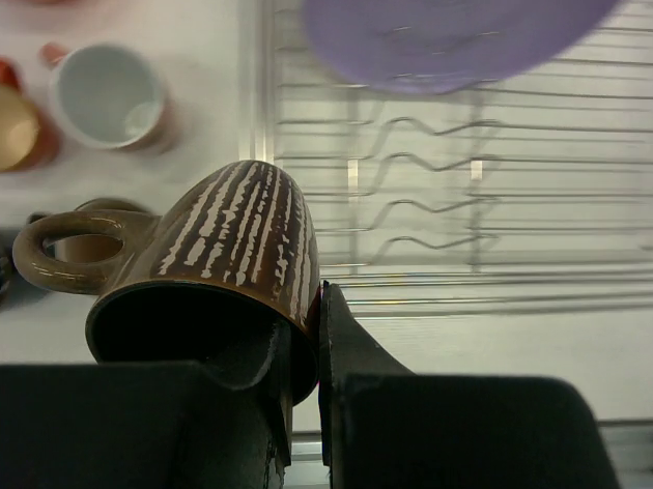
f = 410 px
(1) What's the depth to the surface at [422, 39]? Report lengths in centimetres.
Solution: roughly 29.1 cm
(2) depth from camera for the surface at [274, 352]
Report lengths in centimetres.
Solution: roughly 8.5 cm
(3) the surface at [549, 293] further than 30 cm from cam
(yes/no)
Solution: yes
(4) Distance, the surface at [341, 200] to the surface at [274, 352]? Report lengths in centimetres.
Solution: roughly 29.1 cm
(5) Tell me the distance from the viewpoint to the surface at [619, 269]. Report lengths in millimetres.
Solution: roughly 404 mm
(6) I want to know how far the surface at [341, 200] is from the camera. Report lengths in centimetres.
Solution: roughly 36.8 cm
